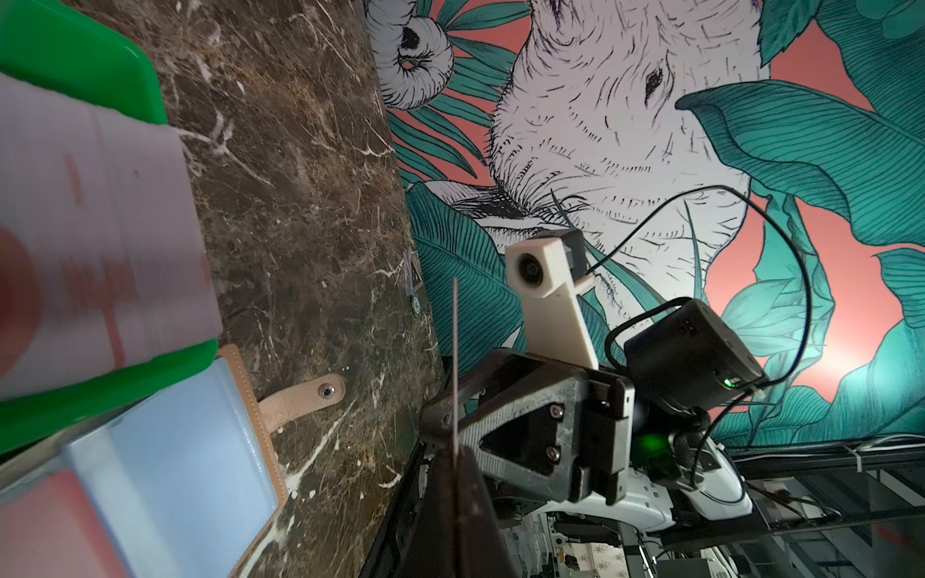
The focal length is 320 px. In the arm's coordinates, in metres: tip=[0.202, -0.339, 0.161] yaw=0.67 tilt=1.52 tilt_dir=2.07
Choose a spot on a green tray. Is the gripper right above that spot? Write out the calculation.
Green tray: pixel (78, 59)
Where the gripper would land: (99, 519)
Error right in the image ≈ -0.125 m
Error up in the image ≈ 0.099 m
Image right, in the arm's axes = (cos(yaw), sin(yaw)) = (cos(0.67), sin(0.67)) = (0.784, 0.621)
Image up, in the arm's axes = (-sin(yaw), cos(yaw)) = (-0.621, 0.784)
Move = error right * image right + error up * image up = -0.125 * (0.784, 0.621) + 0.099 * (-0.621, 0.784) = (-0.159, 0.000) m
New position = tip + move = (0.202, -0.339) + (-0.159, 0.000) = (0.043, -0.339) m
Distance to move = sqrt((-0.159)^2 + 0.000^2) = 0.159 m
Lined up (within 0.02 m)? 0.159 >= 0.02, so no
